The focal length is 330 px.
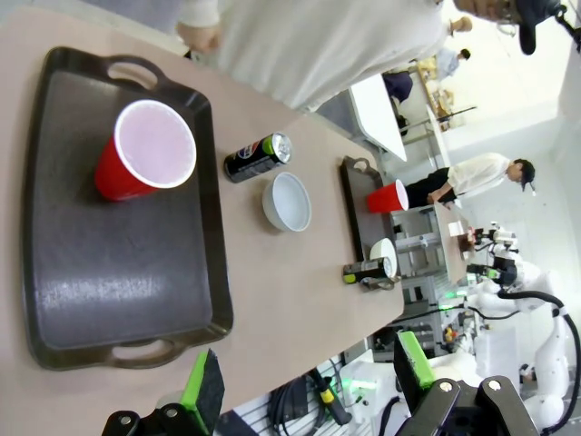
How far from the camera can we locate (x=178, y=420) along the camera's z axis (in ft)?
0.27

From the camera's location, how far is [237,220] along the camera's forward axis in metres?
0.54

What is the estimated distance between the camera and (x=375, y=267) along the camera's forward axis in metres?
0.76

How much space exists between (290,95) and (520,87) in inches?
155.33

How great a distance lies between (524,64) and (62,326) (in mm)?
4624

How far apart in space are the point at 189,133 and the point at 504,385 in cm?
35.6

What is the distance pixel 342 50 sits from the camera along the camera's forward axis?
23.44 inches

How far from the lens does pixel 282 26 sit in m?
0.54

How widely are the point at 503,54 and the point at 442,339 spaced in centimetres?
347.1

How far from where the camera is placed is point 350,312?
2.590 feet

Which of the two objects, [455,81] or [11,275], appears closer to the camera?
[11,275]

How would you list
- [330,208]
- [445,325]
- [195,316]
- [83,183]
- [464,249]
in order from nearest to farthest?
1. [83,183]
2. [195,316]
3. [330,208]
4. [445,325]
5. [464,249]

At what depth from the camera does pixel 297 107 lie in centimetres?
78.1

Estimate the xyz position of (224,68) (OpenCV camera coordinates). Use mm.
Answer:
(-134, -315, 613)

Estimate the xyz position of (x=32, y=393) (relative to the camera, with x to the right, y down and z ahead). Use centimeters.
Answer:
(-26.6, 17.6, 22.8)

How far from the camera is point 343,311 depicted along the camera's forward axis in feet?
2.51

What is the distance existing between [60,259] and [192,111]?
31.5cm

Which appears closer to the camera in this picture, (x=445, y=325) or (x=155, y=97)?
(x=155, y=97)

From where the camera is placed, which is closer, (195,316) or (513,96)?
(195,316)

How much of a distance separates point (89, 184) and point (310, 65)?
1.580 ft

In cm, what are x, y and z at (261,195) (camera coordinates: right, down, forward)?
(-5.3, -5.0, 60.7)

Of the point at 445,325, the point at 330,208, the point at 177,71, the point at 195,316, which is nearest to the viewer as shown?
the point at 195,316

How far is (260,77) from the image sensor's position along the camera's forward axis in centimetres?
64.6
